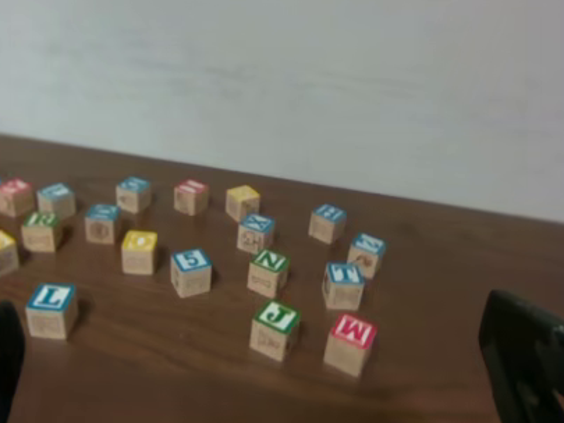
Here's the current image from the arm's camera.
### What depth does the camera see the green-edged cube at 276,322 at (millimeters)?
358

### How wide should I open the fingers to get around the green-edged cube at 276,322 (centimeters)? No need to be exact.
4

